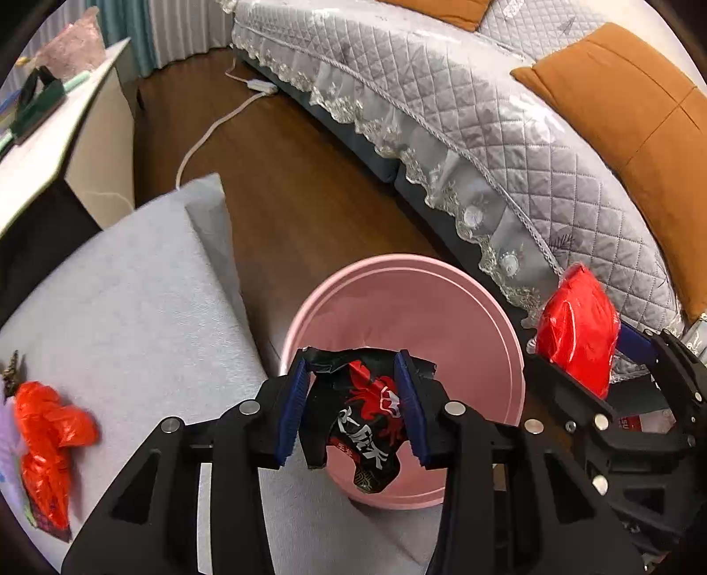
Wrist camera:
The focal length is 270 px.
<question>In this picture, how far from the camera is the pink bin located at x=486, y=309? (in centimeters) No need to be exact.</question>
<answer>28 cm</answer>
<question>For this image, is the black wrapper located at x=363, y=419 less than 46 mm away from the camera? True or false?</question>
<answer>false</answer>
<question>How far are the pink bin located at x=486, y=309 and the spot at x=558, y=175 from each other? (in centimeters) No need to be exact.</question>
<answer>21 cm</answer>
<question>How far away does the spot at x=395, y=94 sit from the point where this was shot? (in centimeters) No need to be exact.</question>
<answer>41 cm</answer>
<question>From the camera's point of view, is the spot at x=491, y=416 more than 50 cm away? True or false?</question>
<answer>false</answer>
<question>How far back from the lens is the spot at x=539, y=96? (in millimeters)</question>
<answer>281 mm</answer>
